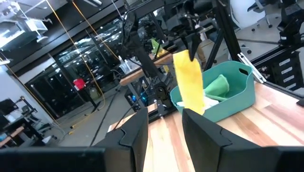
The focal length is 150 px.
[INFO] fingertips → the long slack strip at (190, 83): 394 millimeters
